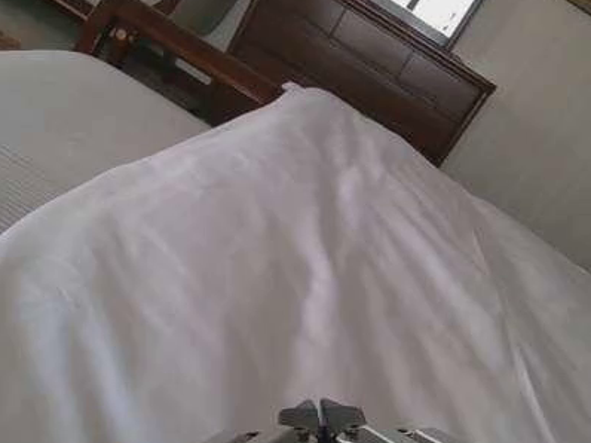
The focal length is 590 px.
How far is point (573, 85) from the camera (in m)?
3.002
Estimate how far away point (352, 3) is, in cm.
262.2
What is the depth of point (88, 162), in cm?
84.4
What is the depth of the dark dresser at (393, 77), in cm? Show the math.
Physical span ~ 113.9 cm
Opposite edges: (253, 2), (470, 119)
Apparent span = sqrt((470 - 253)**2 + (119 - 2)**2) = 247 px
Depth = focal length * physical span / apparent span = 590 * 113.9 / 247 = 272.1 cm
